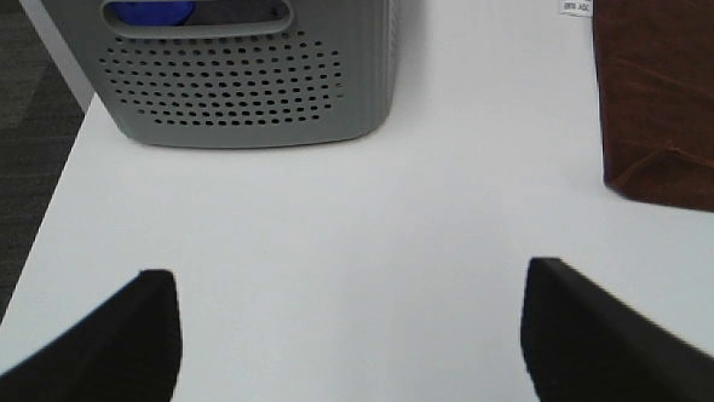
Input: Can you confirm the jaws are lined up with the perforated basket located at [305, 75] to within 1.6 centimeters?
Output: no
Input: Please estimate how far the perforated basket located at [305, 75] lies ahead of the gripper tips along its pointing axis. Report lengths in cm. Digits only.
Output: 30.7
